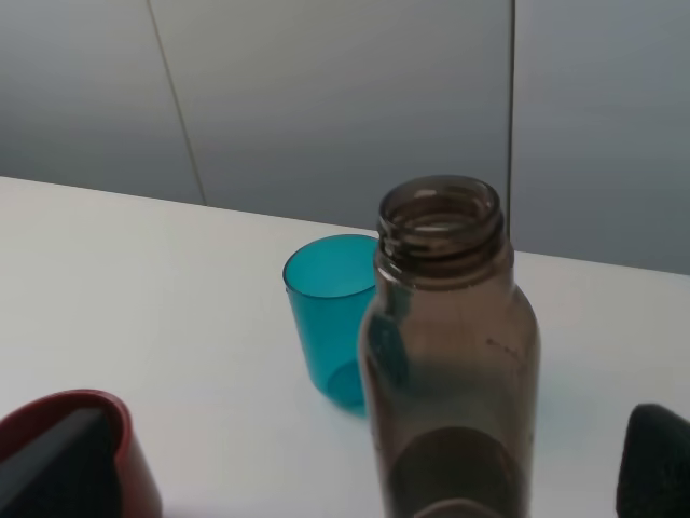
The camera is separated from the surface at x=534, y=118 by 60.0 centimeters.
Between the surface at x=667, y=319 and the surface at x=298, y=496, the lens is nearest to the surface at x=298, y=496.
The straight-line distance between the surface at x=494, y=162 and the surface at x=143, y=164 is 44.1 centimeters.
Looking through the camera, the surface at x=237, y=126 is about 73.2 centimeters away.
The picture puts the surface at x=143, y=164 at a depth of 82.8 centimeters.
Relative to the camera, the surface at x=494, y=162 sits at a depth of 64.1 centimeters.
